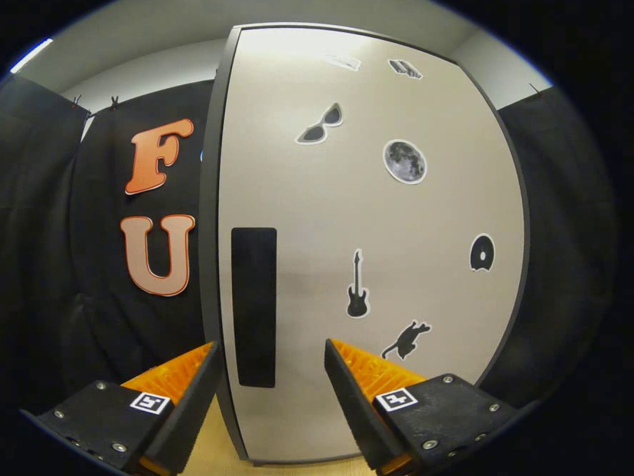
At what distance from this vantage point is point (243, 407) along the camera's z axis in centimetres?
18.5

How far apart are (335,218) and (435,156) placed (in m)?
0.142

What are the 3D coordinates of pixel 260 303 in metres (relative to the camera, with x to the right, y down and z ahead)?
(-0.048, 0.065, 0.192)

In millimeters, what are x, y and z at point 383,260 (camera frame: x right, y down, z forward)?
(60, 23, 206)

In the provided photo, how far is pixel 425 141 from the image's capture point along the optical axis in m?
0.216

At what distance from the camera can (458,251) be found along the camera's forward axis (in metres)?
0.216

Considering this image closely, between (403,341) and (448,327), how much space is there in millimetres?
61

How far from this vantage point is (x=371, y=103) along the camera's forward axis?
0.210 m

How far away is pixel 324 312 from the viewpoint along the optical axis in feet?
0.651

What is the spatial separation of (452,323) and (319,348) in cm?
15.3

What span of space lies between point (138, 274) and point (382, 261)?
2.140ft

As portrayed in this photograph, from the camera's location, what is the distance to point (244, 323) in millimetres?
189

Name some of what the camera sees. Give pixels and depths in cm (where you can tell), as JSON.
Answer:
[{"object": "pale wood floor", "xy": [211, 452]}, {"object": "cabinet", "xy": [375, 266], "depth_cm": 20.5}, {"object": "dark handle", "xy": [254, 306], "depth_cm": 19.1}]

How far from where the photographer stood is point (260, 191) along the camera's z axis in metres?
0.195

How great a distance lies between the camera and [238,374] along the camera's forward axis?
0.186 meters
